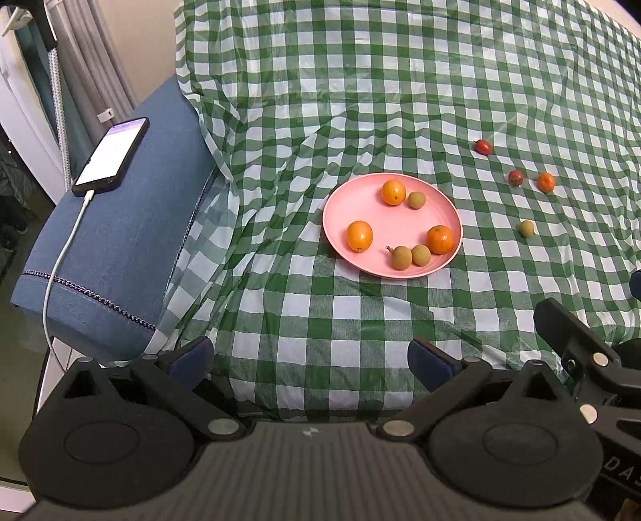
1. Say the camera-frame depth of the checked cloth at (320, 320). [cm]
34.8
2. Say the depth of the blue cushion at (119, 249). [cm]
27.3
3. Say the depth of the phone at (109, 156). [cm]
31.0
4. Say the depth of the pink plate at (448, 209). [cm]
40.5
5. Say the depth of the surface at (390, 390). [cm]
29.7
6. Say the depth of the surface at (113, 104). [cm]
70.0
